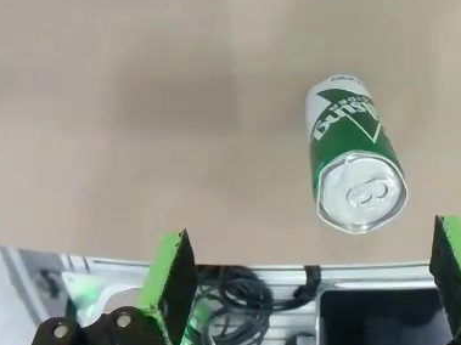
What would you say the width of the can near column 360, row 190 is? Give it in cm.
around 4.5 centimetres
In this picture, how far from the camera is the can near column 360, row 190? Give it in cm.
around 22.8 centimetres
